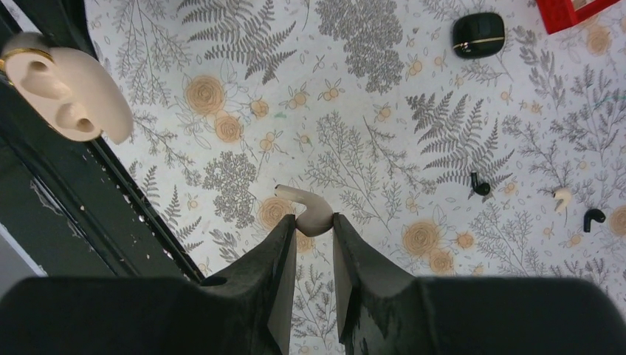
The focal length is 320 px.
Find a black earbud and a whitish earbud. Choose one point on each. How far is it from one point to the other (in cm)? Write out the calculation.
Black earbud: pixel (481, 188), depth ≈ 36.4 cm
Whitish earbud: pixel (314, 222), depth ≈ 14.1 cm
Offset across the image ≈ 19.1 cm
Depth offset = 36.4 - 14.1 = 22.3 cm
Straight-line distance = √(offset across the image² + depth offset²) = √(19.1² + 22.3²) = 29.4 cm
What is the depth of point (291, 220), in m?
0.132
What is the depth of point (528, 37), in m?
0.351
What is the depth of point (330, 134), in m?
0.349
